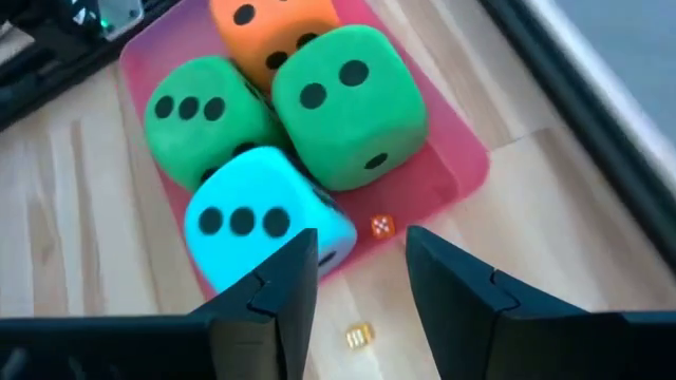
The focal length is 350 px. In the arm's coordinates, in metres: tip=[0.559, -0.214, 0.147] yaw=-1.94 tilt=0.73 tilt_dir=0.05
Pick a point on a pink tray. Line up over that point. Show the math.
Pink tray: at (454, 158)
Going straight down, the gripper lands at: (420, 271)
Offset right in the image ≈ 0.029 m
Offset up in the image ≈ 0.079 m
Image right, in the arm's axes = (cos(yaw), sin(yaw)) = (cos(-1.94), sin(-1.94)) = (-0.361, -0.933)
Image up, in the arm's axes = (-sin(yaw), cos(yaw)) = (0.933, -0.361)
Move = offset right × image right + offset up × image up = 0.029 × (-0.361, -0.933) + 0.079 × (0.933, -0.361) = (0.063, -0.056) m
New position = tip + move = (0.559, -0.214) + (0.063, -0.056) = (0.622, -0.270) m
Length of the move = √(0.063² + (-0.056)²) = 0.084 m
Lined up to begin with (within 0.02 m)? 0.084 ≥ 0.02, so no
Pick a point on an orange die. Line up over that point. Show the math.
Orange die: at (273, 30)
Going straight down, the gripper lands at: (420, 271)
Offset right in the image ≈ -0.074 m
Offset up in the image ≈ 0.150 m
Image right, in the arm's axes = (cos(yaw), sin(yaw)) = (cos(-1.94), sin(-1.94)) = (-0.361, -0.933)
Image up, in the arm's axes = (-sin(yaw), cos(yaw)) = (0.933, -0.361)
Move = offset right × image right + offset up × image up = -0.074 × (-0.361, -0.933) + 0.150 × (0.933, -0.361) = (0.167, 0.015) m
New position = tip + move = (0.559, -0.214) + (0.167, 0.015) = (0.726, -0.199) m
Length of the move = √(0.167² + 0.015²) = 0.168 m
Lined up to begin with (within 0.02 m)? 0.168 ≥ 0.02, so no
